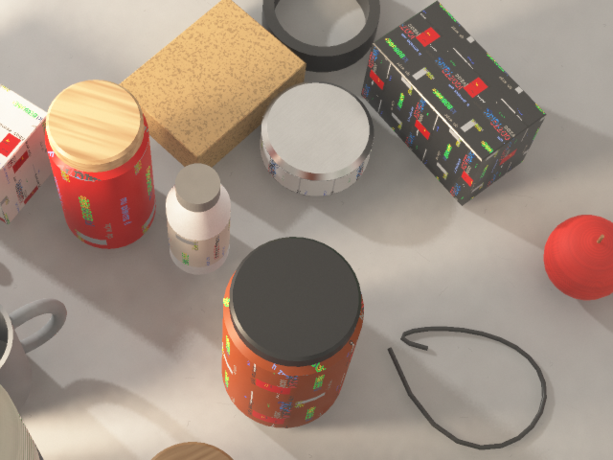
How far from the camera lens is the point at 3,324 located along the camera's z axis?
2.700ft

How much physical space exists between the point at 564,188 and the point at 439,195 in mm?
99

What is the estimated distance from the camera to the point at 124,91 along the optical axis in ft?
2.637

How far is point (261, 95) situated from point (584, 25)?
287 millimetres

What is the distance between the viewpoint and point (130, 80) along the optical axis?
0.925 metres

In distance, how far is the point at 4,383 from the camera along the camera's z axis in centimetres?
79.6

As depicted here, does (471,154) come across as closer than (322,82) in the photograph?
Yes

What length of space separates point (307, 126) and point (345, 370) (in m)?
0.208

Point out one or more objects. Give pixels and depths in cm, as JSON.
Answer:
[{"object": "bottle", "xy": [198, 219], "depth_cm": 82.8}, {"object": "mug", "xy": [16, 351], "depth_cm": 79.7}]

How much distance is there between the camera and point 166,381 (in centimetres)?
87.1

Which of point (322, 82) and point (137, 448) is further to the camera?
point (322, 82)

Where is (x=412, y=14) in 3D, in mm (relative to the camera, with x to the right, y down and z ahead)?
(87, -176, 1010)

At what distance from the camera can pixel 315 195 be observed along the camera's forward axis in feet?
3.059

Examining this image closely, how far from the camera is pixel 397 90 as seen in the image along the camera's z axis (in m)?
0.917

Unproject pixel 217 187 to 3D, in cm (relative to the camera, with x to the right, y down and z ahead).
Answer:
(-5.9, -2.8, 81.6)

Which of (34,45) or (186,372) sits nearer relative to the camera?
(186,372)

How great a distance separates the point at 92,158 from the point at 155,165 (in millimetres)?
158

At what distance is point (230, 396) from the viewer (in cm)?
85.8
